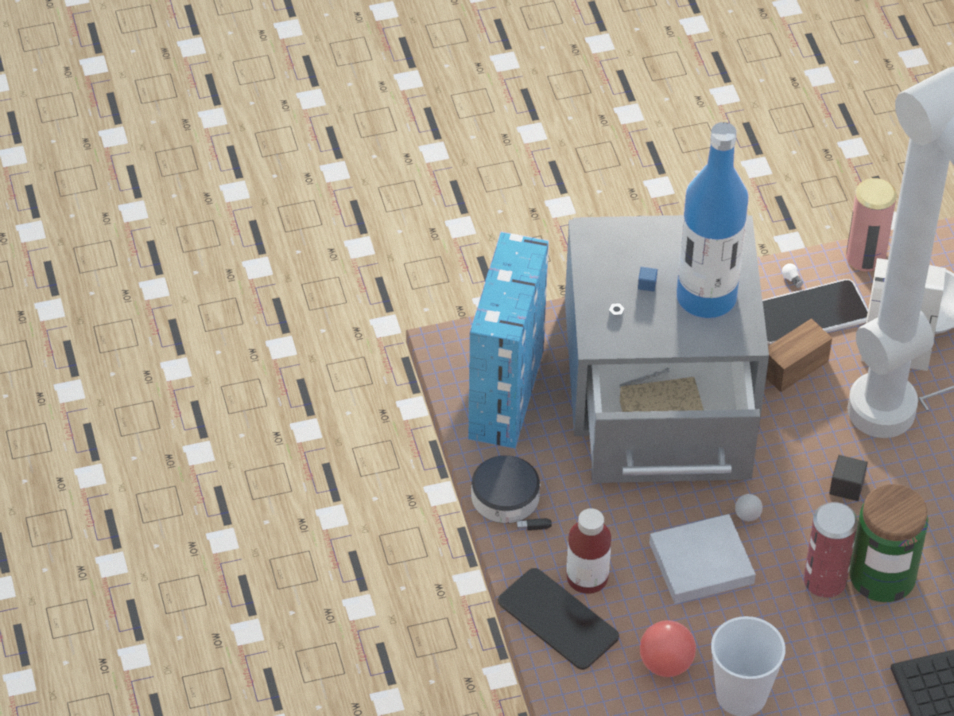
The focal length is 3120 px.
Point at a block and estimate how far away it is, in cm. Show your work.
Position in the image: (797, 355)
Edge pixels: (766, 374), (827, 334)
Apparent span = √((827 − 766)² + (374 − 334)²) = 73 px
Real span ≈ 9.4 cm
Distance = focal length × real span ÷ apparent span = 3120 × 9.4 ÷ 73 = 401.8 cm
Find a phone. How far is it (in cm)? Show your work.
Position in the image: (558, 618)
Edge pixels: (513, 582), (603, 654)
Apparent span = √((603 − 513)² + (654 − 582)²) = 115 px
Real span ≈ 14.6 cm
Distance = focal length × real span ÷ apparent span = 3120 × 14.6 ÷ 115 = 396.1 cm
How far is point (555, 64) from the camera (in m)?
5.228
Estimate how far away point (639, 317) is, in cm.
387.0
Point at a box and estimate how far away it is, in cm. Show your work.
Position in the image: (507, 340)
Edge pixels: (486, 442), (527, 237)
Apparent span = √((527 − 486)² + (442 − 237)²) = 209 px
Real span ≈ 27.0 cm
Distance = focal length × real span ÷ apparent span = 3120 × 27.0 ÷ 209 = 403.1 cm
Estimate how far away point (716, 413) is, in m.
3.796
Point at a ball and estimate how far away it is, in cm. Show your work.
Position in the image: (667, 648)
Edge pixels: (667, 620), (667, 676)
Apparent span = 676 − 620 = 56 px
Real span ≈ 6.6 cm
Distance = focal length × real span ÷ apparent span = 3120 × 6.6 ÷ 56 = 367.7 cm
